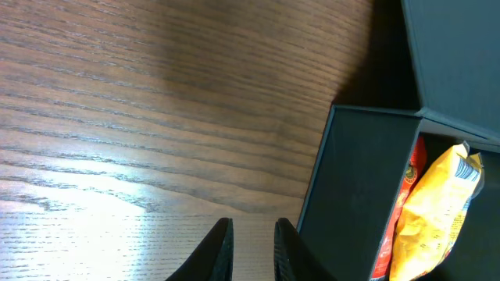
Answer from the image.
What's the depth of the yellow packet @ <433, 214> in this frame?
a. 106mm b. 231mm c. 500mm
b
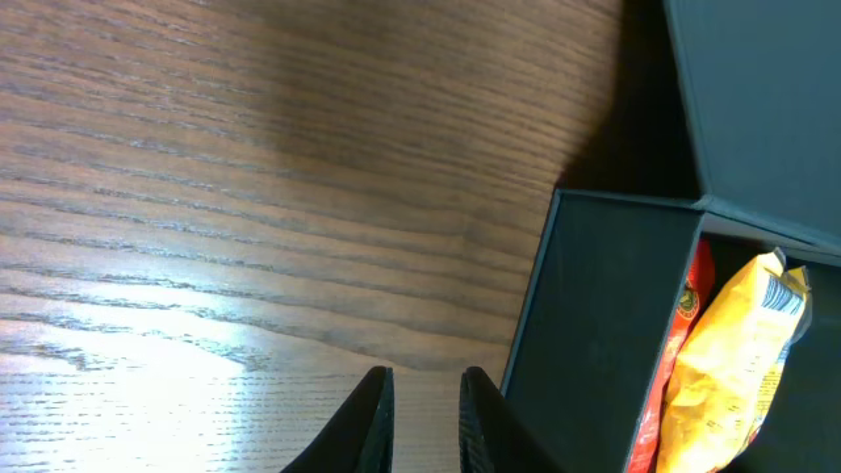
What's the depth of the yellow packet in this frame?
a. 151mm b. 347mm c. 229mm d. 526mm
c
